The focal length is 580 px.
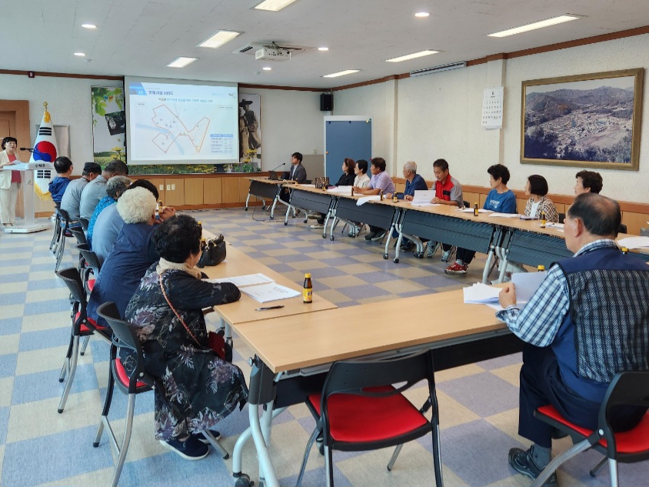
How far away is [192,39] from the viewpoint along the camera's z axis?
25.6 ft

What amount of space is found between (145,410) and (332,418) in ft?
4.94

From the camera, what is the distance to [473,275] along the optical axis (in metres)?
6.41

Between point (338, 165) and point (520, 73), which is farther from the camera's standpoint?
point (338, 165)

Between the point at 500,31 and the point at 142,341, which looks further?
the point at 500,31

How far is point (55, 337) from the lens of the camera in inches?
174

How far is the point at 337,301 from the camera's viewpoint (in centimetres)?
535

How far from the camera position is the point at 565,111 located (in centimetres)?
771

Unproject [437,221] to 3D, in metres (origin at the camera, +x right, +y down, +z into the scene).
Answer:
(1.26, -0.24, 6.37)

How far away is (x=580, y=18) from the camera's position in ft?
20.5

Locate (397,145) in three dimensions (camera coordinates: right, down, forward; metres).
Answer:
(1.50, -2.00, 11.65)

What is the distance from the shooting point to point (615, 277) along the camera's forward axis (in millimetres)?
1932

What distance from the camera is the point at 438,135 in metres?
10.3

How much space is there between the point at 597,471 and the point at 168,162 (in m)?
11.4

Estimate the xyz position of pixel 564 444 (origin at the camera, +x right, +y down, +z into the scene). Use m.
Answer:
(1.17, 0.98, 2.77)

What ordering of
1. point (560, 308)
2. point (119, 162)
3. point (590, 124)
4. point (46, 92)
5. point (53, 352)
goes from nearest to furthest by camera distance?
point (560, 308) < point (53, 352) < point (119, 162) < point (590, 124) < point (46, 92)

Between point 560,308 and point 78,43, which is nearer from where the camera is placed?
point 560,308

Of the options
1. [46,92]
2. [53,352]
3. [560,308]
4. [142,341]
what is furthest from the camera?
[46,92]

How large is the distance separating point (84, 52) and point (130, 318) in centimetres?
766

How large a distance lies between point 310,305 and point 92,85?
1071cm

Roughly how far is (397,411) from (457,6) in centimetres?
487

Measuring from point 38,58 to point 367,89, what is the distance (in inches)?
248

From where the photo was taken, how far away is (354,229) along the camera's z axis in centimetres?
915
